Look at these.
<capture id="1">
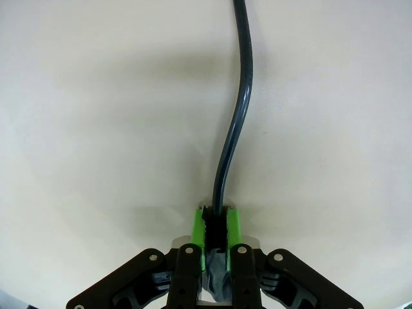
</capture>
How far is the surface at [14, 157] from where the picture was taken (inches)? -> 6.1 in
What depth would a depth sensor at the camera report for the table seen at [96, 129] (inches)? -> 5.6 in
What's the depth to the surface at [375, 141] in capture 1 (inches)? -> 5.3 in
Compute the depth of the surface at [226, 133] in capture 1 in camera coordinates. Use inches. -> 5.5 in
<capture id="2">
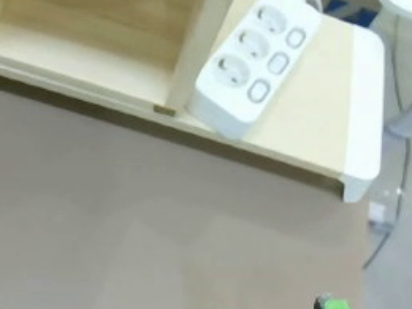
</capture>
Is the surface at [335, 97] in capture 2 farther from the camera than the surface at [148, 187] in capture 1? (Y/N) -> Y
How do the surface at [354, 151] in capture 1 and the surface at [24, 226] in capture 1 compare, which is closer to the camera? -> the surface at [354, 151] in capture 1
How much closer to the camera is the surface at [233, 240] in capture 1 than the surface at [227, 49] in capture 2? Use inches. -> 17.7 in
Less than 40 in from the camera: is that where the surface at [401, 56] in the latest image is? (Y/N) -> N
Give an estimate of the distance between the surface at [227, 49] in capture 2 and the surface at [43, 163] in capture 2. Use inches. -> 8.5 in
